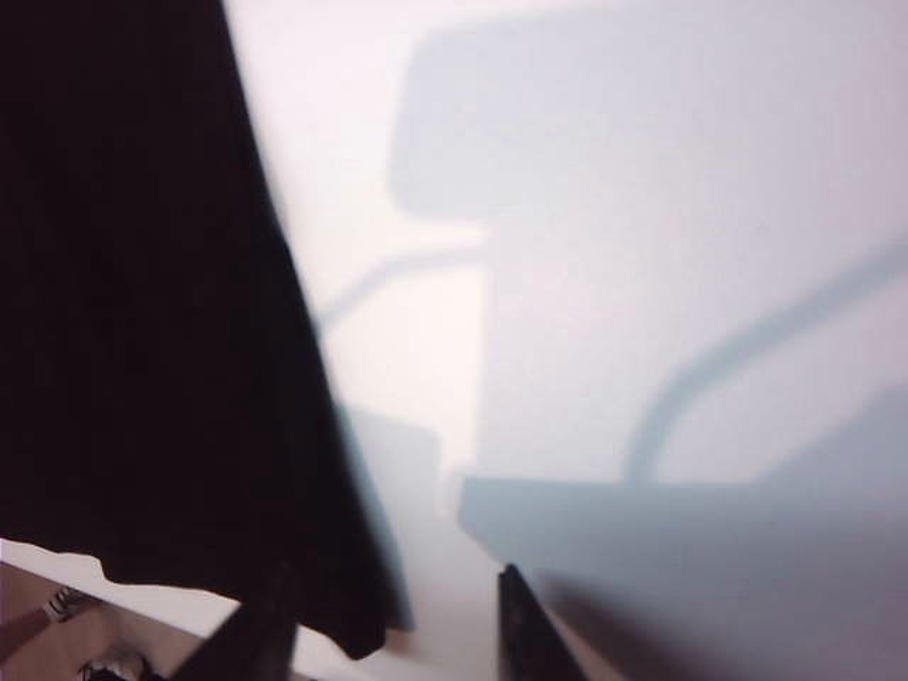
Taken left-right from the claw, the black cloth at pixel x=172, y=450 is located 3 inches left.
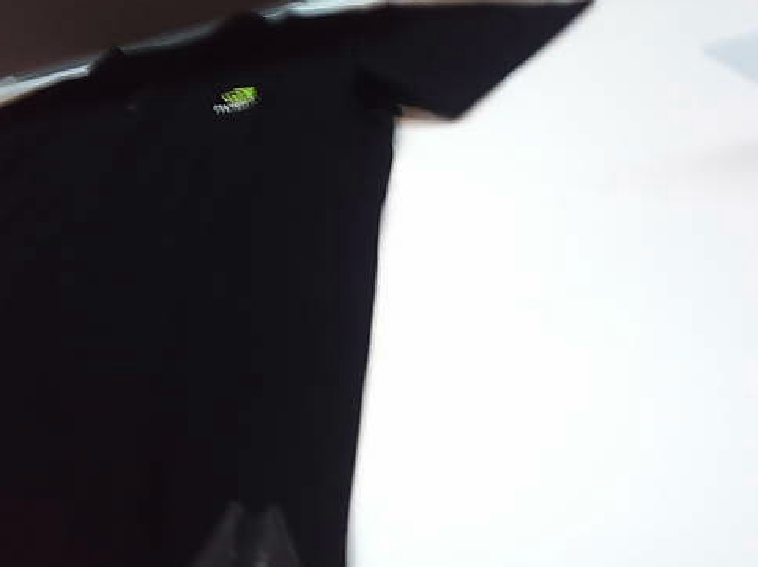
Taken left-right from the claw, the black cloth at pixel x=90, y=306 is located 5 inches left.
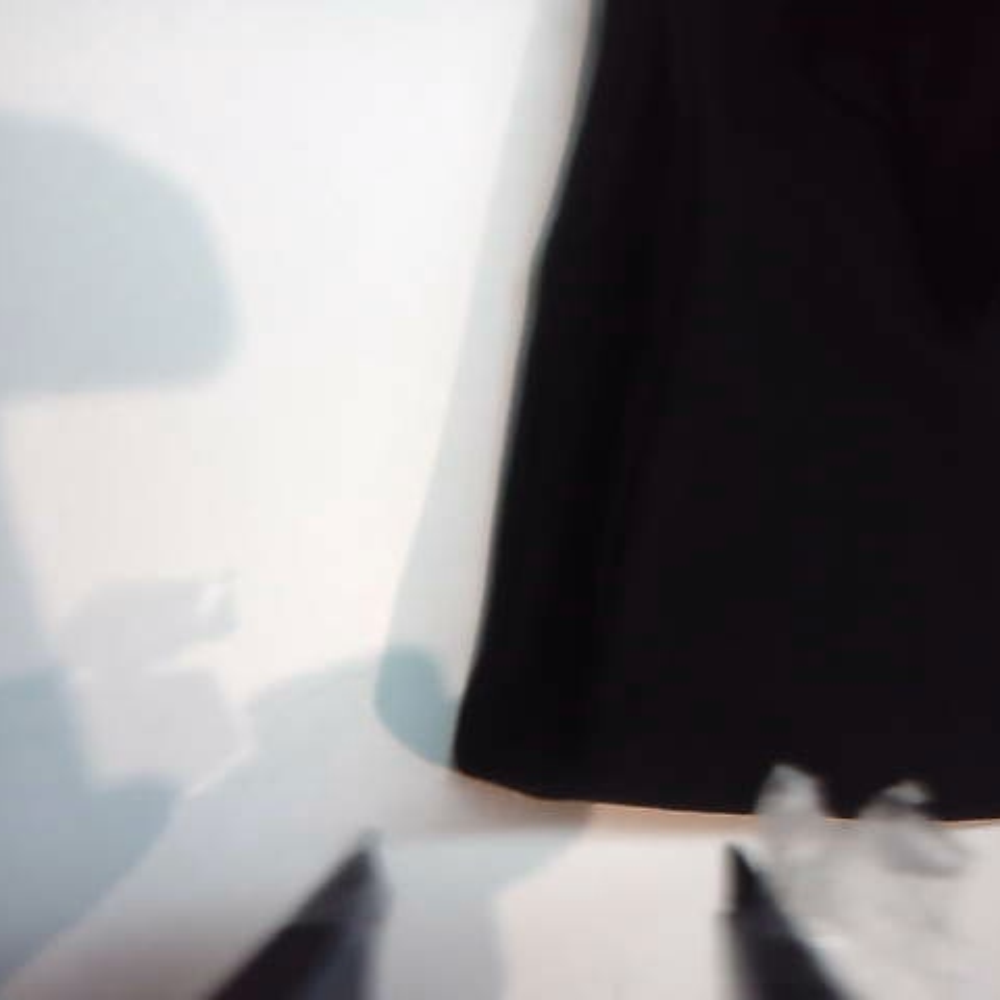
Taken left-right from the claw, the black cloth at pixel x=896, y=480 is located 3 inches right.
